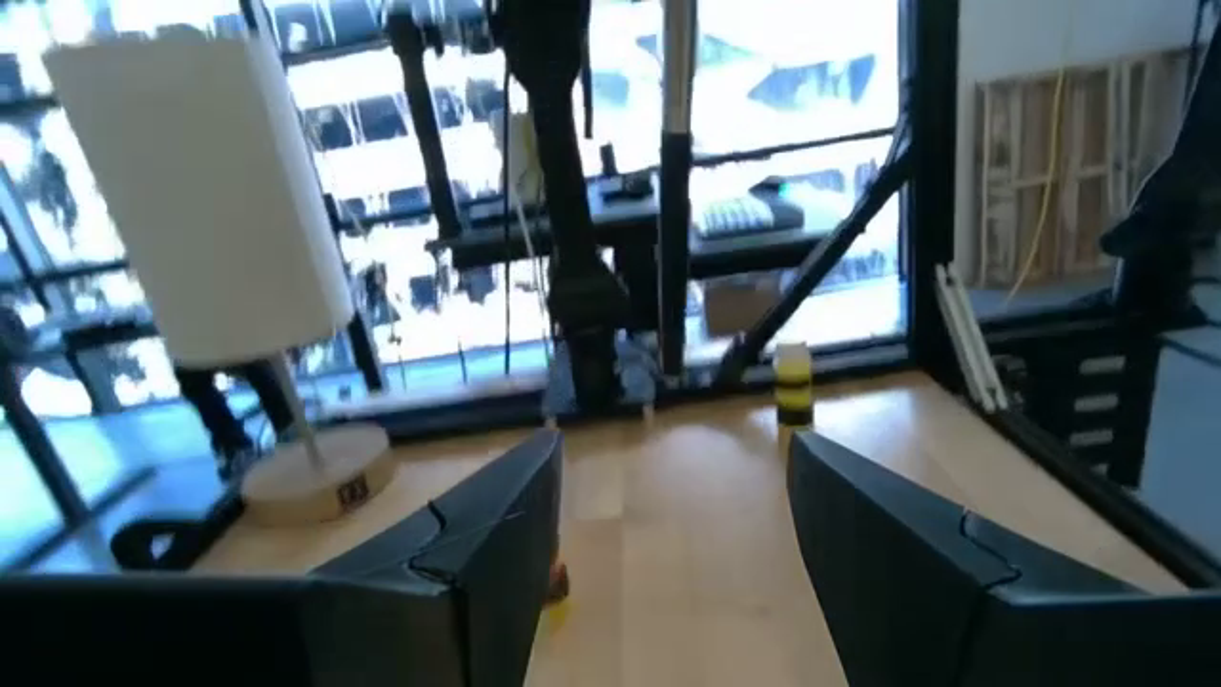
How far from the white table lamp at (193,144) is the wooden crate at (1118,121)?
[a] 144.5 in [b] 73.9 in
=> [a] 144.5 in
